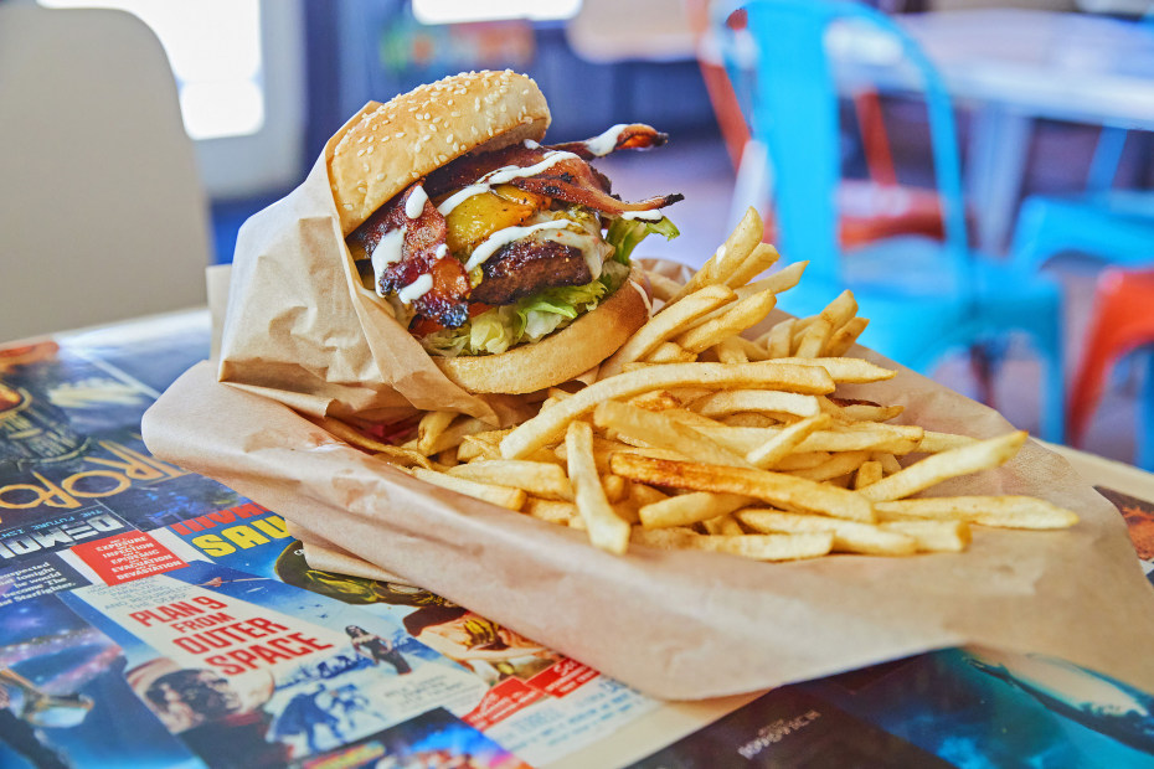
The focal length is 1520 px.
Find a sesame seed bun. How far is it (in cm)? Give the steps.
Position in the image: (429, 137)
Edge pixels: (330, 184), (536, 84)
Size in the image = √((536 - 330)² + (184 - 84)²) = 229 px
True size ≈ 8.5 cm
Depth = focal length × true size / size in the image = 1520 × 8.5 / 229 = 56.4 cm
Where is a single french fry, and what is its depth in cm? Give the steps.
Position in the image: (660, 381)
Edge pixels: (501, 440), (822, 368)
Size in the image = √((822 - 501)² + (440 - 368)²) = 329 px
True size ≈ 11.1 cm
Depth = focal length × true size / size in the image = 1520 × 11.1 / 329 = 51.3 cm
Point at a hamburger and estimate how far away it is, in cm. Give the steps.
Position in the image: (494, 230)
Edge pixels: (362, 111), (618, 346)
Size in the image = √((618 - 362)² + (346 - 111)²) = 348 px
True size ≈ 12.9 cm
Depth = focal length × true size / size in the image = 1520 × 12.9 / 348 = 56.3 cm
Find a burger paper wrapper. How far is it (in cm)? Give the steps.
Position in the image: (325, 320)
Edge pixels: (241, 228), (492, 422)
Size in the image = √((492 - 241)² + (422 - 228)²) = 317 px
True size ≈ 11.6 cm
Depth = focal length × true size / size in the image = 1520 × 11.6 / 317 = 55.6 cm
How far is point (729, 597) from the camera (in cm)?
43.8
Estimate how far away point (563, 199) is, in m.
0.568
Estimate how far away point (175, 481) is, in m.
0.586
